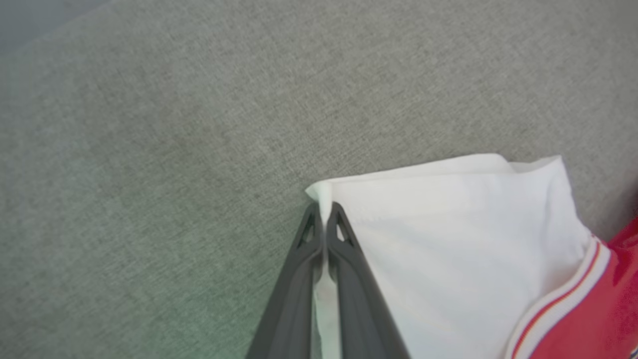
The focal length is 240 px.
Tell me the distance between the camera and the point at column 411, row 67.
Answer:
11.2 cm
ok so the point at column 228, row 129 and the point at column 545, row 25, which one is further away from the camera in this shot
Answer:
The point at column 545, row 25
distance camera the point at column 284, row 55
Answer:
10.3 cm
